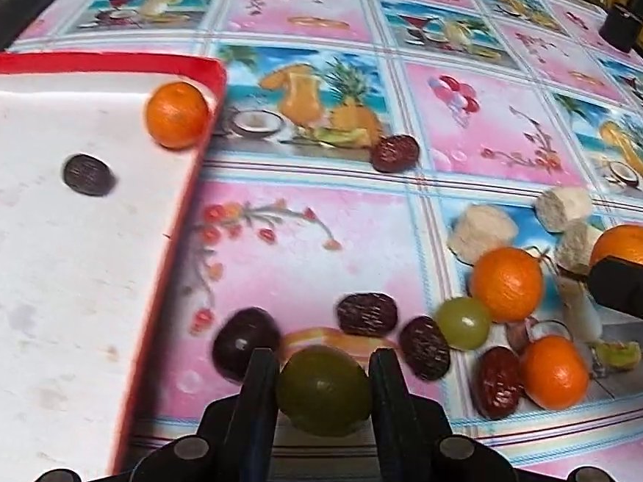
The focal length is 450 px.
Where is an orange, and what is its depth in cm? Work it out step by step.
Location: (505, 278)
Edge pixels: (506, 247), (506, 322)
Size in the image = 322 − 247 = 75 px
Real size ≈ 3.3 cm
Depth = focal length × real size ÷ size in the image = 450 × 3.3 ÷ 75 = 19.8 cm
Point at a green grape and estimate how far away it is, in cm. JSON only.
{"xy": [464, 322], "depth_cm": 18.1}
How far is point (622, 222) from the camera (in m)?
0.27
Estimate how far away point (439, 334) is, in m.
0.18
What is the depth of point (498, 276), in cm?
18.7
